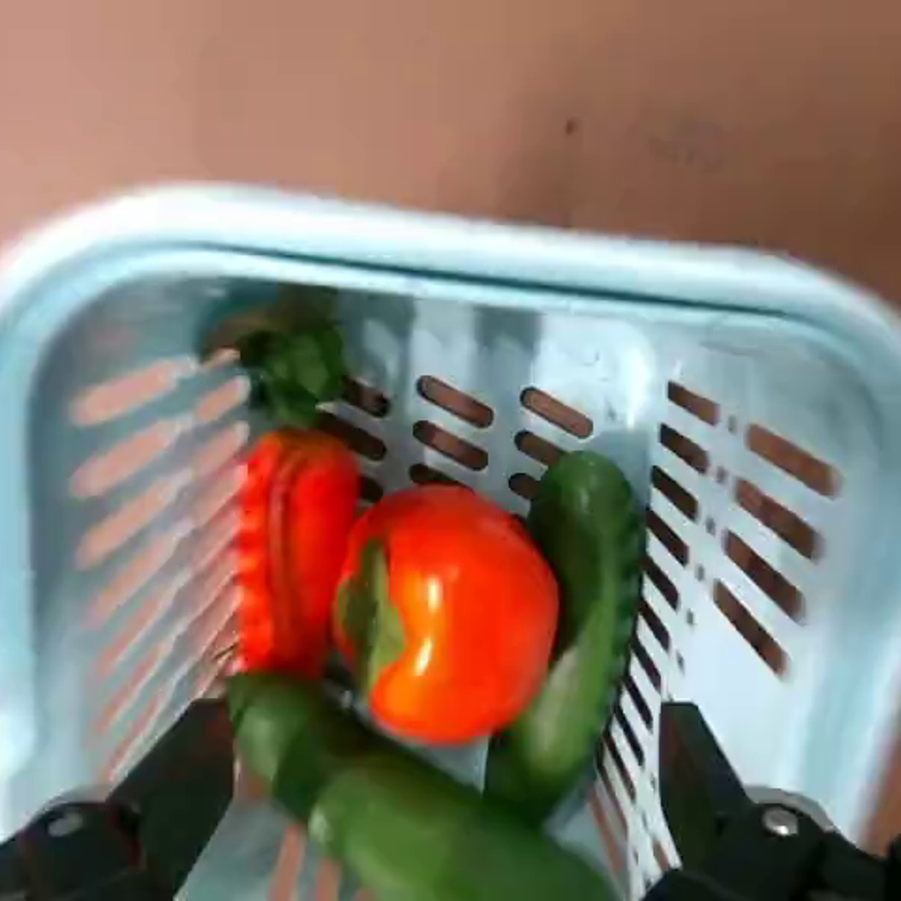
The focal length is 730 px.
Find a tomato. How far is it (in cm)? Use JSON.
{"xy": [447, 595], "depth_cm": 22.9}
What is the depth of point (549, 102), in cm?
26.3
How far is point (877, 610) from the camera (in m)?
0.160
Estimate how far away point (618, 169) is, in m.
0.271
